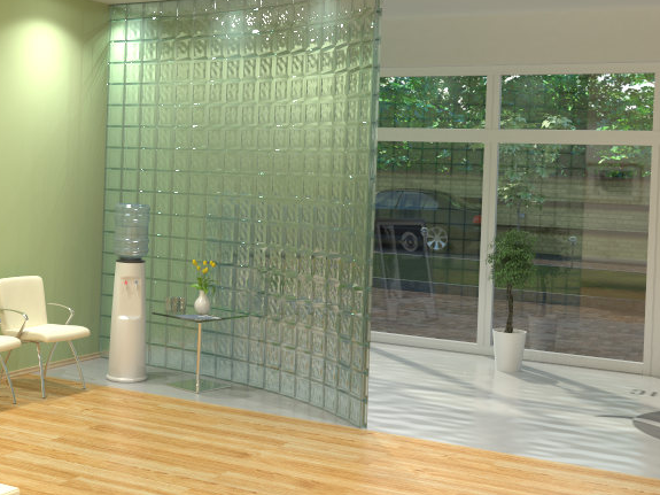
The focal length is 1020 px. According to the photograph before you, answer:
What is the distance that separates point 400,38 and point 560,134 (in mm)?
1985

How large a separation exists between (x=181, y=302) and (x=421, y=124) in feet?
12.3

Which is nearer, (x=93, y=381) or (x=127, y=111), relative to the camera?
(x=93, y=381)

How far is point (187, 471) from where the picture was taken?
6.21m

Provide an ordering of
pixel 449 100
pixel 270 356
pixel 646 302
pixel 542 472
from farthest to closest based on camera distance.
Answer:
1. pixel 449 100
2. pixel 646 302
3. pixel 270 356
4. pixel 542 472

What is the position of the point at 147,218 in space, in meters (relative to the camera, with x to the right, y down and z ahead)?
(-1.56, -0.24, 8.60)

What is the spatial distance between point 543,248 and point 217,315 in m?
3.72

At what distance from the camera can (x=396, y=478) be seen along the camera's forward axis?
20.7ft

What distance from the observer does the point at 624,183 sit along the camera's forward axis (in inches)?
398

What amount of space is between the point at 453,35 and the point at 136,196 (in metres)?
3.77

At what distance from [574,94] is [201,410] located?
5051 mm

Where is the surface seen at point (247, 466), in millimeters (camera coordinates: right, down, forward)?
(-515, 1353, 6369)

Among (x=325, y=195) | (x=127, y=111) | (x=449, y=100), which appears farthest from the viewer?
(x=449, y=100)

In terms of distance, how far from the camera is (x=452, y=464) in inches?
263

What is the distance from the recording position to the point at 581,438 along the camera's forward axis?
296 inches

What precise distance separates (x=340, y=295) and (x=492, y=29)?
13.4 feet

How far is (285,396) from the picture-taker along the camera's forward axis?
837 cm

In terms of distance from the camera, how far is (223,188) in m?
8.81

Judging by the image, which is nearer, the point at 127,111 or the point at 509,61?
the point at 127,111

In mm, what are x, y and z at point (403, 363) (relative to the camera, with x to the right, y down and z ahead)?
(708, 1124, 10085)

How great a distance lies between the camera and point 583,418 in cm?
813

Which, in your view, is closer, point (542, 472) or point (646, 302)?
point (542, 472)

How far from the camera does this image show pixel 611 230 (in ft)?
33.4
